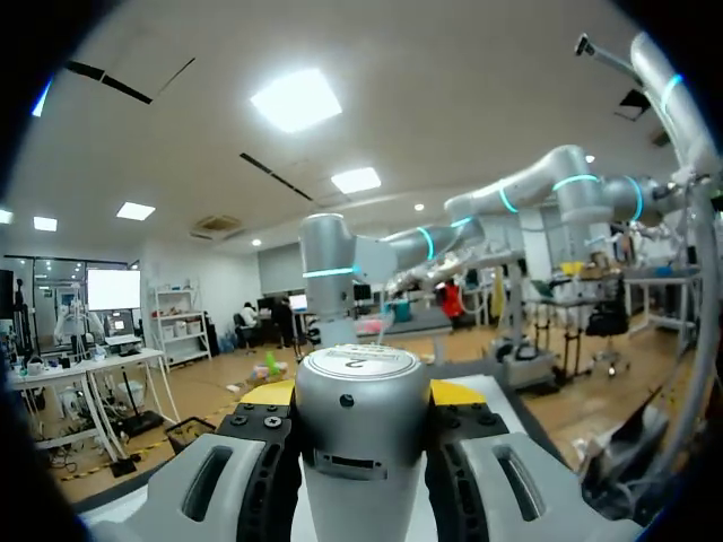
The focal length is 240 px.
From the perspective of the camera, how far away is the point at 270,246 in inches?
220.50

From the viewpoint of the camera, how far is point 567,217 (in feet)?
1.241

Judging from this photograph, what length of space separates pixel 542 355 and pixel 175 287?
18.765 feet

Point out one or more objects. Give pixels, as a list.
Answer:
- probe (362, 412)

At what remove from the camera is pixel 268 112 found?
1481 millimetres

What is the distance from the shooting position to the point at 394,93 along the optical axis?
5.263 ft

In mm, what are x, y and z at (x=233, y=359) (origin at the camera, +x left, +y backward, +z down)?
(2629, -3993, 1578)

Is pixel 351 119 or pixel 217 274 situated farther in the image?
pixel 217 274

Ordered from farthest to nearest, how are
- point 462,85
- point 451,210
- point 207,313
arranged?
point 207,313, point 462,85, point 451,210

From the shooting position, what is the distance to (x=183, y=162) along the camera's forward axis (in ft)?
5.871

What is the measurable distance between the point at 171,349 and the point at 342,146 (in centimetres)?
464.1

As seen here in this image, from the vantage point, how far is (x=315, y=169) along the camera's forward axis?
9.133 feet

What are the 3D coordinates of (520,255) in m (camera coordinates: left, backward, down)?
(-1.304, -1.739, -0.202)

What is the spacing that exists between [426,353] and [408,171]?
8.472 feet

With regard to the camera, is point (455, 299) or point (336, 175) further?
point (455, 299)

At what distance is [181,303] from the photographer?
3.918m

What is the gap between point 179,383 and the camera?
2.421m

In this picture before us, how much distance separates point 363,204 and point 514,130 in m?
2.774
